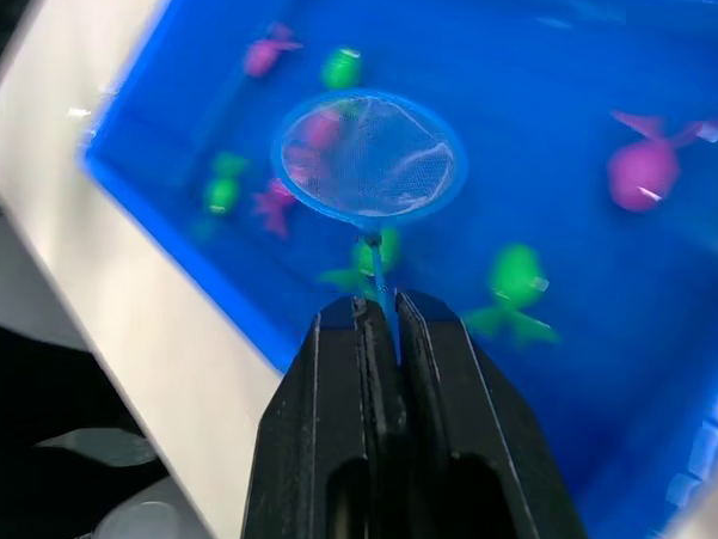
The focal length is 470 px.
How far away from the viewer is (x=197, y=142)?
0.295 metres

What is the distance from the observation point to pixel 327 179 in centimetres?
16.9

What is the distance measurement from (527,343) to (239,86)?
0.237m

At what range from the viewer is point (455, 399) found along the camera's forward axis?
0.062m

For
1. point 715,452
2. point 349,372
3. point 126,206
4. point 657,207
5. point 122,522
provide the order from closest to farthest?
point 349,372
point 715,452
point 657,207
point 126,206
point 122,522

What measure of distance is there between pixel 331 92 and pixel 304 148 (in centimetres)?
9.7

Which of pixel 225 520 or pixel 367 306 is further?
pixel 225 520

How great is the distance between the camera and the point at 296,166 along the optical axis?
0.172 meters

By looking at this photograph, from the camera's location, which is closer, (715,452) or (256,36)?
(715,452)

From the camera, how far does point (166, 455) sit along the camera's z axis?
0.972ft

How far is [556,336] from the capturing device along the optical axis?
173 millimetres

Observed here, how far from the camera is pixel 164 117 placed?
0.916 ft

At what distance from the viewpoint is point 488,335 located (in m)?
0.182

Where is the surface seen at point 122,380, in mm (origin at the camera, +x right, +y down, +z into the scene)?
(-171, 80, 337)

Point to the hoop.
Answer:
(368, 154)

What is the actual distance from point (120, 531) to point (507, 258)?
1.197 feet

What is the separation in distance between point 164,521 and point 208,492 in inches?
5.21

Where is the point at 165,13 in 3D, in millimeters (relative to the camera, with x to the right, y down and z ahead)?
(-110, -145, 263)
